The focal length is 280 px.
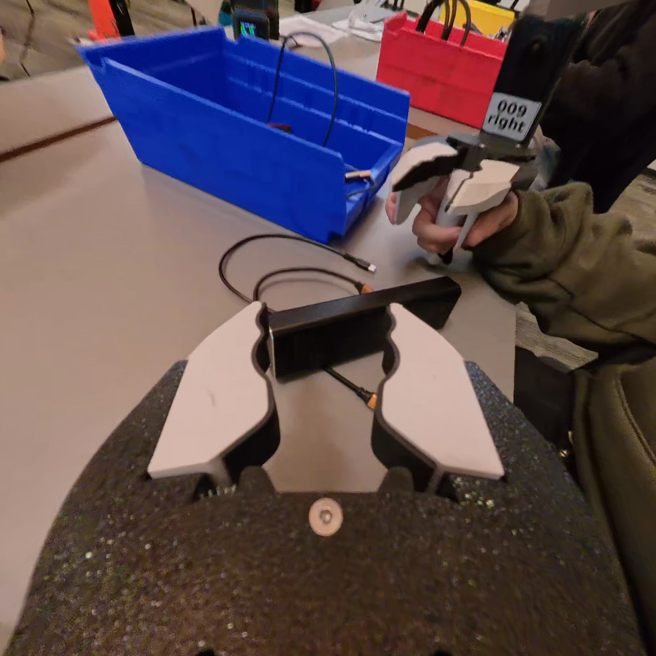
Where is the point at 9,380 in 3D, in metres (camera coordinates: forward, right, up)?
(0.187, -0.216, -0.035)

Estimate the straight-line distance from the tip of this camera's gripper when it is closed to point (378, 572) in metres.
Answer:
0.112

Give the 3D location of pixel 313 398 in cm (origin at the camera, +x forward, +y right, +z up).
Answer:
(21.4, -1.2, -5.5)

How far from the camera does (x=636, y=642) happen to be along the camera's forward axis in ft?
0.517

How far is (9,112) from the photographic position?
359 mm

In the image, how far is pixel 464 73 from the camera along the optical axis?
0.506m

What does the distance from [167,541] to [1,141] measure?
52.1cm

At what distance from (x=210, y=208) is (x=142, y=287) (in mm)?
129

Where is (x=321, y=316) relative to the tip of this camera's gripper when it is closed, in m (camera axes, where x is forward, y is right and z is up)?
(0.045, -0.004, -0.003)

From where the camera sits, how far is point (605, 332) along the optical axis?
0.281 meters

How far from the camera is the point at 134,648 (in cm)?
3.6

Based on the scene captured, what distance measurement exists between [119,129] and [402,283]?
439 mm

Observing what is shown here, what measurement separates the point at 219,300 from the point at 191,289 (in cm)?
2.8

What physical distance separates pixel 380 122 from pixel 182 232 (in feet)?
0.961

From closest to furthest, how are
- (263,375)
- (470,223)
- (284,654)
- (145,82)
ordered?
(284,654), (263,375), (470,223), (145,82)

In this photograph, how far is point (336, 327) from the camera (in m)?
0.195

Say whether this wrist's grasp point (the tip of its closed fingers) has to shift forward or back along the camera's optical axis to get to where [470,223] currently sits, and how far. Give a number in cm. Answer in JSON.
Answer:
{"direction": "forward", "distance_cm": 6.4}

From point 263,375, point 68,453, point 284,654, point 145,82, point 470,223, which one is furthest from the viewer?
point 145,82

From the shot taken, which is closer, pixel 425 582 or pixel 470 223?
pixel 425 582

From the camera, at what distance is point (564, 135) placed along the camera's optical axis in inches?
28.69

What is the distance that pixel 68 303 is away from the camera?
0.739 feet

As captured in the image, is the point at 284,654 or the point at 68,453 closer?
the point at 284,654

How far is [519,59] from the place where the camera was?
0.212m

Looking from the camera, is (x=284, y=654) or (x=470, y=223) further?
(x=470, y=223)

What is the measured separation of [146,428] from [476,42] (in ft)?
3.029

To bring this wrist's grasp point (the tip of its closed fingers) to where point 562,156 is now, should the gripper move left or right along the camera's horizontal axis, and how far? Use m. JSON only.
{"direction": "right", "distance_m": 0.646}

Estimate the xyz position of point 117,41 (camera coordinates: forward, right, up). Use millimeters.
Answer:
(281, -215, 293)
